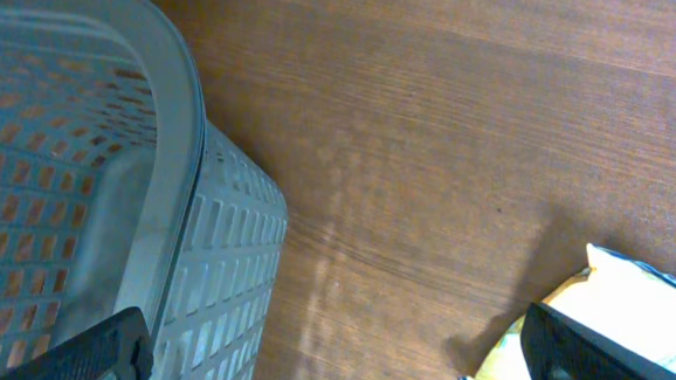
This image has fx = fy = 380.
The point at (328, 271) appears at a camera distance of 406 millimetres.
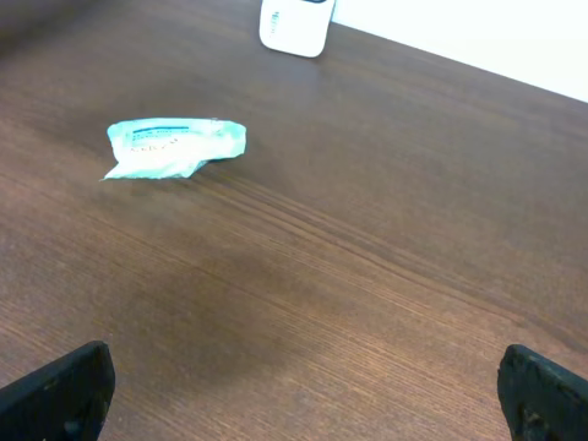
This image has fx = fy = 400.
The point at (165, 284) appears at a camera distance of 305 millimetres.
